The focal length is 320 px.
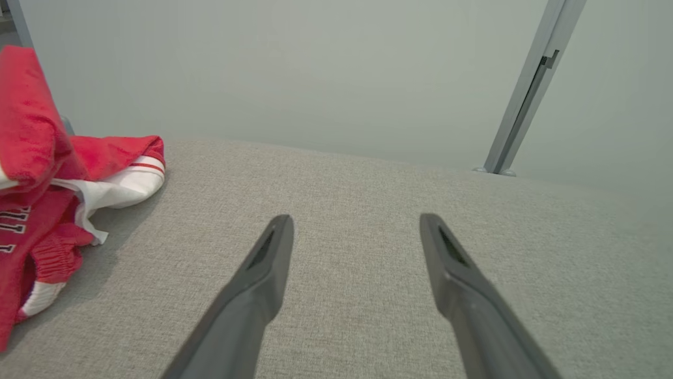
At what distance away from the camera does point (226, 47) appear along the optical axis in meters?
0.585

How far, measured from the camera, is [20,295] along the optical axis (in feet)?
0.621

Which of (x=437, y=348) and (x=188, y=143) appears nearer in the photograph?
(x=437, y=348)

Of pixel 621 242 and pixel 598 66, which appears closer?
pixel 621 242

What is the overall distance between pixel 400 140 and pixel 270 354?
20.92 inches

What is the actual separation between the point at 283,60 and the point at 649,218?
60.0 cm

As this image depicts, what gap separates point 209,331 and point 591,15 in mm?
709

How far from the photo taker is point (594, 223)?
33.1 centimetres

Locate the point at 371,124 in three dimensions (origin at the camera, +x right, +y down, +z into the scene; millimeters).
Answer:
(71, -130, 643)

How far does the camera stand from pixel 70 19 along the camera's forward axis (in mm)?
582

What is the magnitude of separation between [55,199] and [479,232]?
319 mm

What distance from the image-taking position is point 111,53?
613 mm

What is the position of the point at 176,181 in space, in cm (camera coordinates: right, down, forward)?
(-16.1, -0.9, 33.8)

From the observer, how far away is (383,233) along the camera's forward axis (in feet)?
0.923

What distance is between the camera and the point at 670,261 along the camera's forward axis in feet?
0.949

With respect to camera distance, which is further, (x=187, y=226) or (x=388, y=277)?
(x=187, y=226)

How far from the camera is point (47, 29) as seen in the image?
0.596m
